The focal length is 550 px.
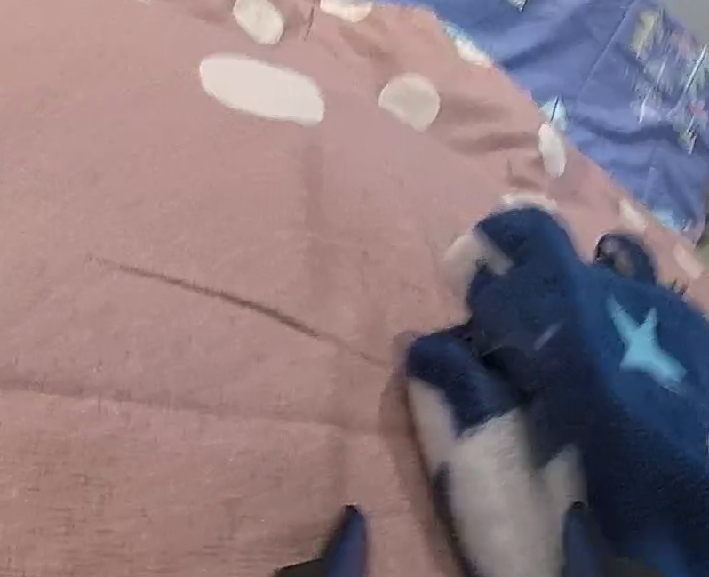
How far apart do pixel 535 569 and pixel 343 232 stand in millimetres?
131

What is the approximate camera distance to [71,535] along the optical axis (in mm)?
82

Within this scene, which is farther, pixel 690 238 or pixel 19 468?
pixel 690 238

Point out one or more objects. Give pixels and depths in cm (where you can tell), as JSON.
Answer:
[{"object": "bed", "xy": [75, 301], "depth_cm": 11.8}, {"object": "blue fleece garment", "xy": [661, 408]}]

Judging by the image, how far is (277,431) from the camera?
0.405ft

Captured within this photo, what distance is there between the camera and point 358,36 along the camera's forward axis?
1.988 feet

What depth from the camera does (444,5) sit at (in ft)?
2.915

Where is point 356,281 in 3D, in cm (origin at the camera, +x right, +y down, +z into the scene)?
(0.1, -0.2, 18.1)

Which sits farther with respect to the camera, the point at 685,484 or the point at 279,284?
the point at 279,284

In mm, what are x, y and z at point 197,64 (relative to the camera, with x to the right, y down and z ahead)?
(-76, -105, 234)

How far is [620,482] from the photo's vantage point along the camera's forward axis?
11.3 cm

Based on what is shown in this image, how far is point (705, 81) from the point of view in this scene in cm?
111.1

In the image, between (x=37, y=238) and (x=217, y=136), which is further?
(x=217, y=136)

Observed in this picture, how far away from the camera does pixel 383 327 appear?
173 millimetres

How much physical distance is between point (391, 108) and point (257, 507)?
0.533 m

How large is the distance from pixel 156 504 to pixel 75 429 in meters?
0.023

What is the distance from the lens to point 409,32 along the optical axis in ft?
2.054

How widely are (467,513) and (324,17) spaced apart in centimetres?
61.9
